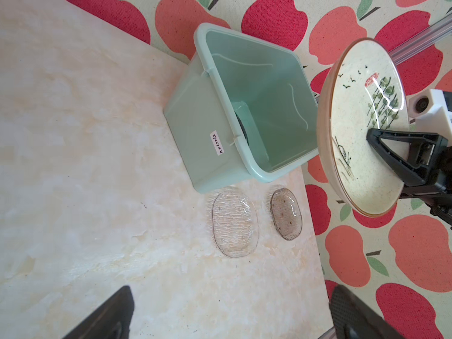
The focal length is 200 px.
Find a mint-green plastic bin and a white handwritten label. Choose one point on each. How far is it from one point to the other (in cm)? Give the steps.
Mint-green plastic bin: at (244, 79), depth ≈ 52.4 cm
White handwritten label: at (214, 135), depth ≈ 34.8 cm
Offset in the image plane ≈ 18.2 cm
Depth offset = 52.4 - 34.8 = 17.6 cm
Distance = √(offset in the image plane² + depth offset²) = √(18.2² + 17.6²) = 25.3 cm
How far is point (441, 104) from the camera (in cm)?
26.9
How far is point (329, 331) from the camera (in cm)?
62.4
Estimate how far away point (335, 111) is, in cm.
24.6
